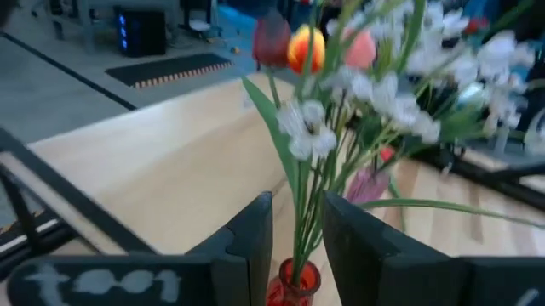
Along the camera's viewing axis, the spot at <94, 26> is 2.717 meters out.
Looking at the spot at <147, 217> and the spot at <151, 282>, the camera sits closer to the spot at <151, 282>.
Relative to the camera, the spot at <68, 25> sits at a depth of 2.928 meters.
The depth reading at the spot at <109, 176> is 0.237 meters.
